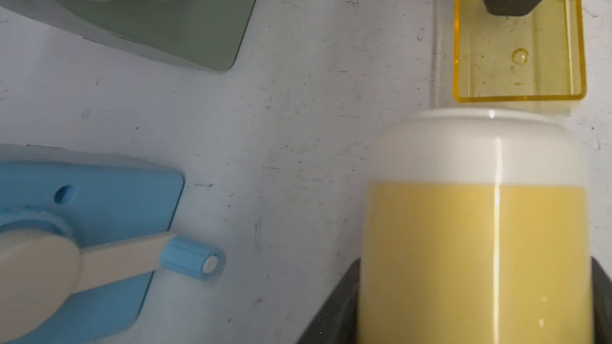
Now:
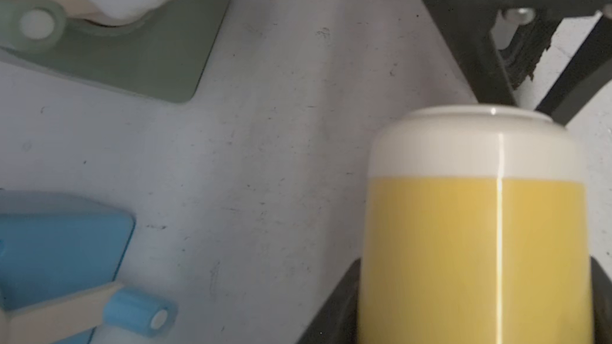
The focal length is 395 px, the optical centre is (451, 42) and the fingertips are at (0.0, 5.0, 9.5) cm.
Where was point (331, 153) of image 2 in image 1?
[363, 114]
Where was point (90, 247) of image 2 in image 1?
[146, 199]
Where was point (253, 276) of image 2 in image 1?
[294, 228]
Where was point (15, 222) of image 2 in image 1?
[82, 171]
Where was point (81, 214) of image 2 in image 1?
[137, 170]
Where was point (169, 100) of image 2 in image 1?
[212, 68]
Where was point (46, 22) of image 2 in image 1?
out of view
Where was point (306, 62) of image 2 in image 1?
[336, 30]
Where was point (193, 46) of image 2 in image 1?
[232, 15]
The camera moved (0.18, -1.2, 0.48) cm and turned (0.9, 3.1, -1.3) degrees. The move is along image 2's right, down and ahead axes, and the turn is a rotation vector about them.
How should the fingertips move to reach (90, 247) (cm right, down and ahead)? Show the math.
Same point in image 1: (146, 199)
Lens distortion: small
Without the rotation = (146, 199) rotated by (-0.9, -3.1, 1.3) degrees = (104, 206)
Parallax in y = 206 − 247 = -41 px
Pixels from centre = 206 − 42 = 164 px
Depth = (focal length × move down − pixels from centre × move ahead) / parallax = (395 × (-1.2) − 164 × 0.48) / (-41) = (-474 − 78.72) / (-41) = -552.72 / (-41) = 13.5 cm
Right of the camera ≈ -12.5 cm
Down from the camera ≈ 6.6 cm
Offset = (right, down, depth) − fingertips = (-12.5, 6.6, 13.5) − (0.0, 5.0, 9.5) = (-12.5, 1.6, 4.0) cm
Between the fingers? no
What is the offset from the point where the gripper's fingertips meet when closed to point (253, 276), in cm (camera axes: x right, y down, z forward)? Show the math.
Same point in image 1: (294, 228)
Lens distortion: small
Without the rotation = (294, 228) rotated by (-0.9, -3.1, 1.3) degrees = (263, 236)
Parallax in y = 236 − 276 = -40 px
Pixels from centre = 236 − 42 = 194 px
Depth = (focal length × move down − pixels from centre × move ahead) / parallax = (395 × (-1.2) − 194 × 0.48) / (-40) = (-474 − 93.12) / (-40) = -567.12 / (-40) = 14.2 cm
Right of the camera ≈ -7.2 cm
Down from the camera ≈ 7.9 cm
Offset = (right, down, depth) − fingertips = (-7.2, 7.9, 14.2) − (0.0, 5.0, 9.5) = (-7.2, 2.9, 4.7) cm
Between the fingers? no
